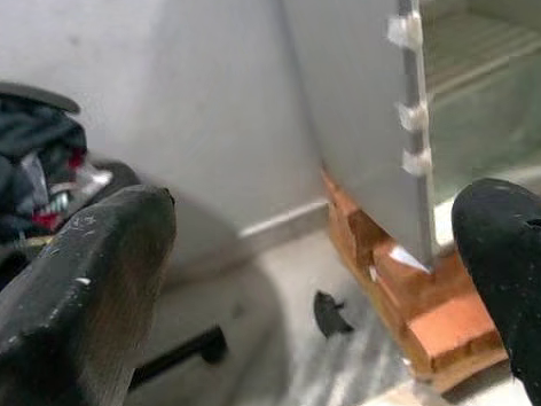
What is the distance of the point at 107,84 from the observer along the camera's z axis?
3.004 feet

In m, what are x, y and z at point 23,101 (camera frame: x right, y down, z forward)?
(-0.408, -0.168, 0.781)

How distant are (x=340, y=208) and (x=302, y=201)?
0.174m

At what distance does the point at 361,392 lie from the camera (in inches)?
35.10

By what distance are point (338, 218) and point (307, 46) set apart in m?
0.418

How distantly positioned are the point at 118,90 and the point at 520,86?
0.764 meters

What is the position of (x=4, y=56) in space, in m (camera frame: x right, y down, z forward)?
(-0.478, -0.263, 0.846)

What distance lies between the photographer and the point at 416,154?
0.667 metres

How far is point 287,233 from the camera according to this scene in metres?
1.219

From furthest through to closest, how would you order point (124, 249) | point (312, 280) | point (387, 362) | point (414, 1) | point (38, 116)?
point (312, 280) > point (387, 362) > point (38, 116) > point (414, 1) > point (124, 249)

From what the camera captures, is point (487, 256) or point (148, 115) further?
point (148, 115)

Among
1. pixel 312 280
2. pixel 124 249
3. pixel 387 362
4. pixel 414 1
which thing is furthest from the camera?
pixel 312 280

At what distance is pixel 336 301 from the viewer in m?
1.065

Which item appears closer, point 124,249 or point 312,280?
point 124,249

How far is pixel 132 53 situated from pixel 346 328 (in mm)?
712

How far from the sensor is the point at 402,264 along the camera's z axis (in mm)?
854

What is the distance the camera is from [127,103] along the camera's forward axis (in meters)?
0.944

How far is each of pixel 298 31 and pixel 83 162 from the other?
1.488 ft

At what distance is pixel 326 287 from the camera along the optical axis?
3.624ft

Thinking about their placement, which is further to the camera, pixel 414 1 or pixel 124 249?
pixel 414 1

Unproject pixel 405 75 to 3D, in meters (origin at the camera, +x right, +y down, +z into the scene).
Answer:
(0.175, -0.166, 0.592)

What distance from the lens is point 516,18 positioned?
875mm

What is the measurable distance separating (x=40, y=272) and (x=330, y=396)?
92.2cm
